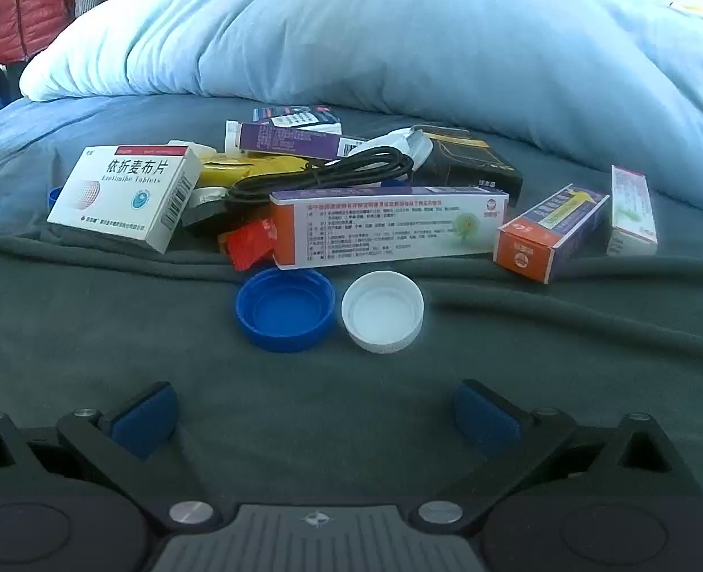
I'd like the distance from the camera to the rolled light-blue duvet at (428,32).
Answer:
35 centimetres
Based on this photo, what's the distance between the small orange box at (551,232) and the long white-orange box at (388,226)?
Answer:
8 centimetres
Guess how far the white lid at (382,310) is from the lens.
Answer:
15 centimetres
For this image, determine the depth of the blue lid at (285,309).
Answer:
17 centimetres
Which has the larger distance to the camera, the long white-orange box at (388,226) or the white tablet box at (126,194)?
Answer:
the white tablet box
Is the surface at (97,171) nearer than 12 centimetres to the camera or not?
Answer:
no
